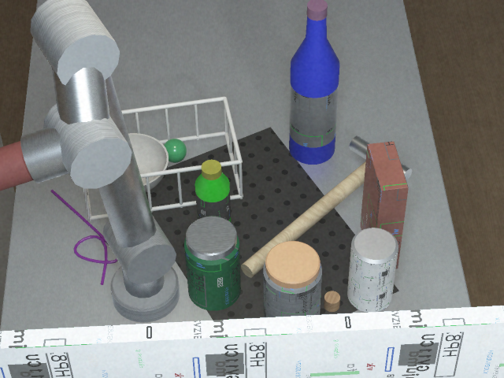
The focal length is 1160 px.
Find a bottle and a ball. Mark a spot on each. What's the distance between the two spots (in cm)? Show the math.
Bottle: at (213, 191), depth ≈ 173.2 cm
Ball: at (176, 150), depth ≈ 187.3 cm
Offset in the image plane ≈ 9.3 cm
Depth offset = 187.3 − 173.2 = 14.1 cm
Distance = √(offset in the image plane² + depth offset²) = √(9.3² + 14.1²) = 16.9 cm
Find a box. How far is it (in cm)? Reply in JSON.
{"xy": [384, 190], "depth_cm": 161.0}
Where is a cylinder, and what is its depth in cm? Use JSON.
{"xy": [331, 301], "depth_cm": 168.4}
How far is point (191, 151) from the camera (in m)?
1.92
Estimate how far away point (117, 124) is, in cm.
141.2
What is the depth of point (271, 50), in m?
2.08
